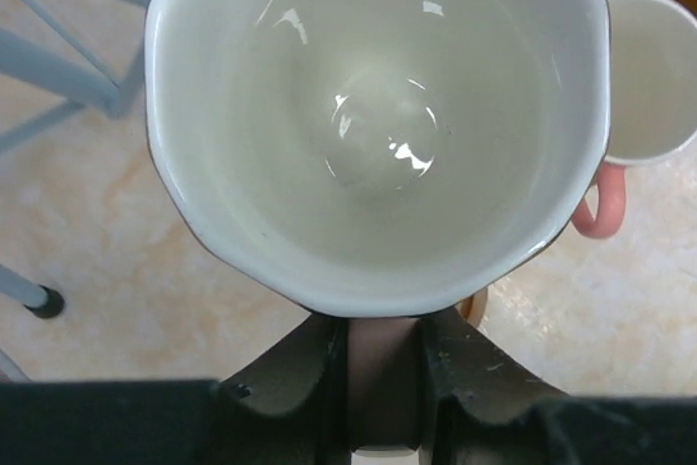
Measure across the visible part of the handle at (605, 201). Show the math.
Real size ≈ 3.9 cm
Edge pixels: (588, 236), (622, 168)
Size in the image = √((622 - 588)² + (236 - 168)²) = 76 px
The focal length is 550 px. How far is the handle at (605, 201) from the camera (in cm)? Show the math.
Distance from the camera = focal length · real size / size in the image = 550 · 3.9 / 76 = 28.2 cm
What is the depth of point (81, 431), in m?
0.032
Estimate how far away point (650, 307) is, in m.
0.365
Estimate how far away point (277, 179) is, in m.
0.115
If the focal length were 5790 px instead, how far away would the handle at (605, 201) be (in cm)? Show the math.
Distance from the camera = focal length · real size / size in the image = 5790 · 3.9 / 76 = 297.1 cm
